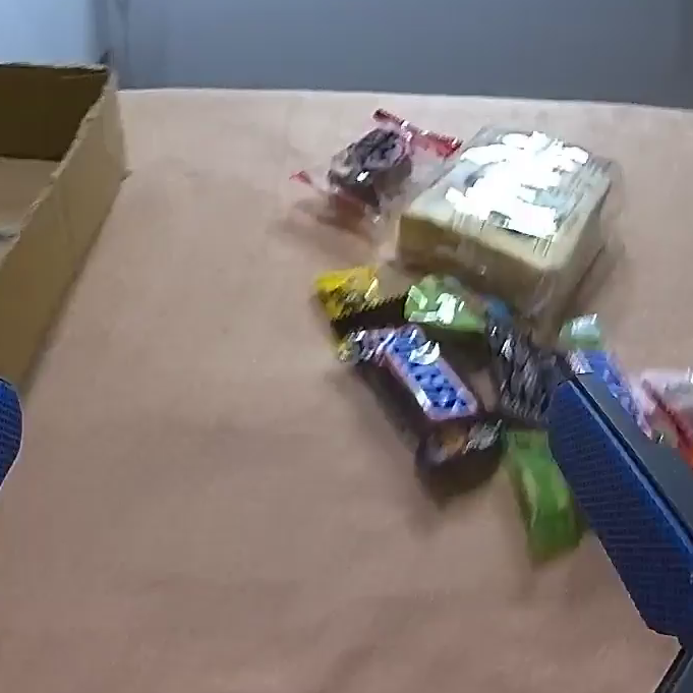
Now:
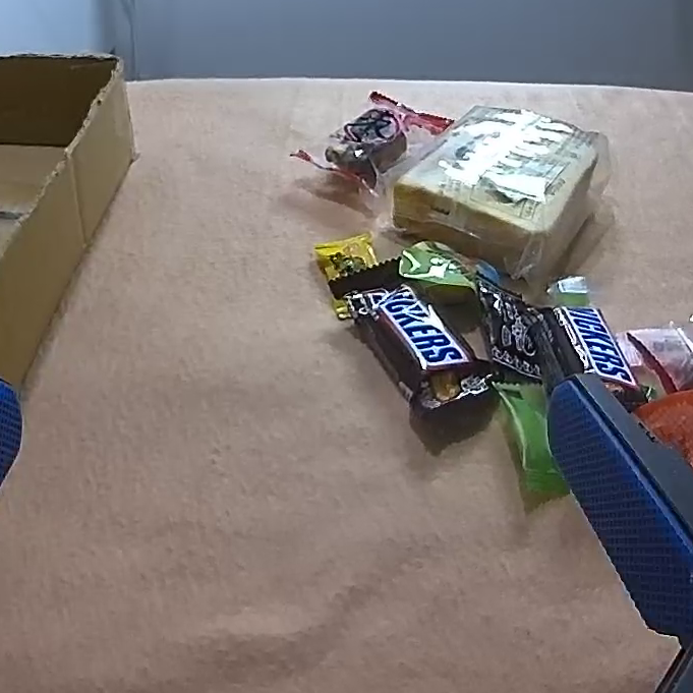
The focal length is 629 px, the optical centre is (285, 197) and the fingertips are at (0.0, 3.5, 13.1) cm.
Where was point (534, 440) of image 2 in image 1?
[543, 491]
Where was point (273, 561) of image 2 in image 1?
[269, 616]
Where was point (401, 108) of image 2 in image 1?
[407, 128]
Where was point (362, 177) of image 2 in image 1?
[365, 203]
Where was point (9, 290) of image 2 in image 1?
out of view
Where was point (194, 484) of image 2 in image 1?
[186, 534]
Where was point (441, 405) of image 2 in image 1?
[448, 458]
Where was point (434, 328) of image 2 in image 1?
[442, 373]
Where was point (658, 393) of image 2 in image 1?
[672, 442]
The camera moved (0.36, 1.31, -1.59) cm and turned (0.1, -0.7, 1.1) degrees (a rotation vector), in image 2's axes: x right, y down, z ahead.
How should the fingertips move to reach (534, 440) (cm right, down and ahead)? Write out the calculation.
Match in image 1: (543, 491)
Lens distortion: too large to triangulate
Depth by eye ≈ 19.6 cm
Right of the camera ≈ 8.7 cm
Down from the camera ≈ 8.5 cm
From the fingertips = (right, down, depth) - fingertips = (8.7, 8.5, 19.6) - (0.0, 3.5, 13.1) = (8.7, 5.0, 6.5) cm
Is that point where the fingertips would close? no
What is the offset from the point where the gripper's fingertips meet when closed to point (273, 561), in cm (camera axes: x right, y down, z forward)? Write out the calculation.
Match in image 1: (269, 616)
Lens distortion: too large to triangulate
Depth by eye ≈ 17.9 cm
Right of the camera ≈ -0.4 cm
Down from the camera ≈ 11.8 cm
From the fingertips = (right, down, depth) - fingertips = (-0.4, 11.8, 17.9) - (0.0, 3.5, 13.1) = (-0.4, 8.3, 4.8) cm
Is that point where the fingertips would close? no
